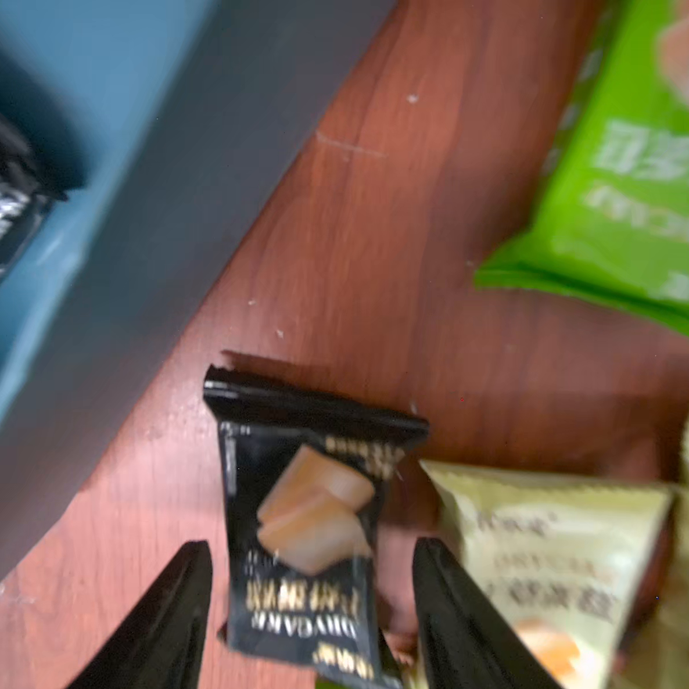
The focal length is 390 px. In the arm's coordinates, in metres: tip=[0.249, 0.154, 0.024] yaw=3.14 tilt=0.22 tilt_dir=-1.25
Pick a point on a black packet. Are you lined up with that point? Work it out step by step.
Black packet: pixel (301, 531)
Going straight down, the gripper lands at: (321, 568)
Gap right in the picture ≈ -0.005 m
Gap up in the picture ≈ 0.009 m
Picture right, in the arm's axes = (cos(yaw), sin(yaw)) = (cos(3.14), sin(3.14)) = (-1.000, 0.002)
Picture up, in the arm's axes = (-sin(yaw), cos(yaw)) = (-0.002, -1.000)
Move = gap right · picture right + gap up · picture up = -0.005 · (-1.000, 0.002) + 0.009 · (-0.002, -1.000) = (0.005, -0.009) m
Goal = tip + move = (0.249, 0.154) + (0.005, -0.009) = (0.254, 0.145) m
Distance to move = √(0.005² + (-0.009)²) = 0.010 m
Lined up (within 0.02 m)? 0.010 < 0.02, so yes
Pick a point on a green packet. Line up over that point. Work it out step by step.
Green packet: pixel (681, 199)
Going straight down, the gripper lands at: (321, 568)
Gap right in the picture ≈ 0.061 m
Gap up in the picture ≈ 0.078 m
Picture right, in the arm's axes = (cos(yaw), sin(yaw)) = (cos(3.14), sin(3.14)) = (-1.000, 0.002)
Picture up, in the arm's axes = (-sin(yaw), cos(yaw)) = (-0.002, -1.000)
Move = gap right · picture right + gap up · picture up = 0.061 · (-1.000, 0.002) + 0.078 · (-0.002, -1.000) = (-0.061, -0.078) m
Goal = tip + move = (0.249, 0.154) + (-0.061, -0.078) = (0.188, 0.076) m
Distance to move = √((-0.061)² + (-0.078)²) = 0.099 m
Lined up already (within 0.02 m)? 0.099 ≥ 0.02, so no
